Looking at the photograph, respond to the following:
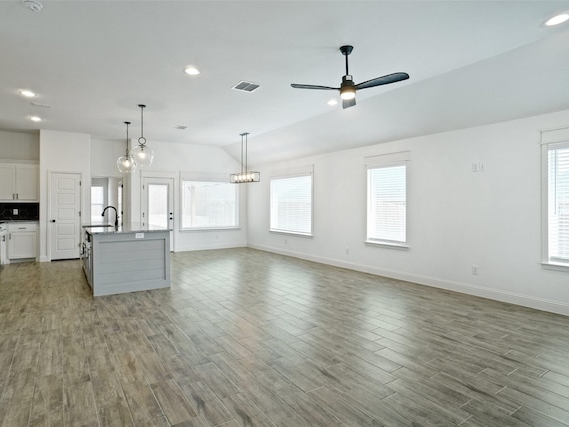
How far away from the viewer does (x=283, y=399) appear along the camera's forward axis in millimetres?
2283

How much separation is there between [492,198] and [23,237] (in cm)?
920

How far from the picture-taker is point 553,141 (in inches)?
170

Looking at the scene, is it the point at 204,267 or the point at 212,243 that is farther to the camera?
the point at 212,243

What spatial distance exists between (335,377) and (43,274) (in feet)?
20.0

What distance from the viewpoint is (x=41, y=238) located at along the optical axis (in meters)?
7.38

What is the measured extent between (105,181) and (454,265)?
938 centimetres

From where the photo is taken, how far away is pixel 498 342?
10.9 ft

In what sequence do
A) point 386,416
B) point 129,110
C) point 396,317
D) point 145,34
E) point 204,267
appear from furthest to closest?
point 204,267 → point 129,110 → point 396,317 → point 145,34 → point 386,416

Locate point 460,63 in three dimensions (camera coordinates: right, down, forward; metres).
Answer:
(2.05, -1.75, 3.98)

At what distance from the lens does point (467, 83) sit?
4.38 m

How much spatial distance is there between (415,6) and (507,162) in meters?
2.94

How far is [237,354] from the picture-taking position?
2.96m

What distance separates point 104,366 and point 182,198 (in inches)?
271

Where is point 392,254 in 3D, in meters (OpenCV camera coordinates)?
(1.98, 0.75, 6.22)

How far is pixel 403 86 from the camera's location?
480 cm

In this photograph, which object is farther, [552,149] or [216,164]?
[216,164]

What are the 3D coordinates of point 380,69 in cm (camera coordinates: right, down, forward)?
(117, -177, 415)

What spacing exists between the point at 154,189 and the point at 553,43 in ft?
27.0

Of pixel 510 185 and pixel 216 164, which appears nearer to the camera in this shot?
pixel 510 185

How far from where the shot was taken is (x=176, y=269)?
674 cm

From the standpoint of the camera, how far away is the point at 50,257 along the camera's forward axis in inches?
294

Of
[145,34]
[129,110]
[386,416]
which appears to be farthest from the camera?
[129,110]
